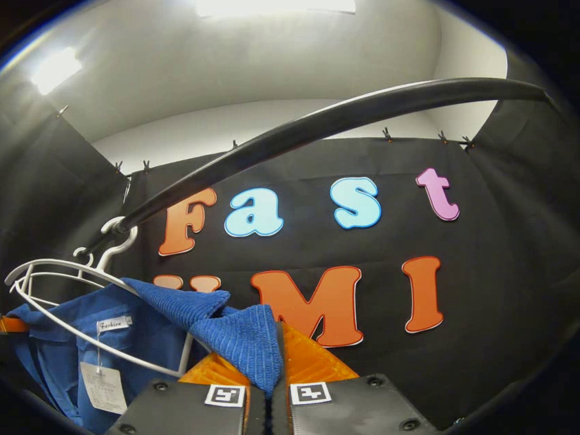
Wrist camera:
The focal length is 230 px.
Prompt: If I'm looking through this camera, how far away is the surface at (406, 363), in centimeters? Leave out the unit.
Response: 53.8

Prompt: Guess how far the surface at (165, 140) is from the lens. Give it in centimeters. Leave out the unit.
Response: 199.4

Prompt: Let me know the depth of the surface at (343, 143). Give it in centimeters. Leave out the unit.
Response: 110.2

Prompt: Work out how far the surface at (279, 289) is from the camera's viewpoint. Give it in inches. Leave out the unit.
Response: 29.0

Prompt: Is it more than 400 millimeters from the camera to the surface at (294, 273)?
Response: Yes

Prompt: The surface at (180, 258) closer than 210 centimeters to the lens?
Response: Yes

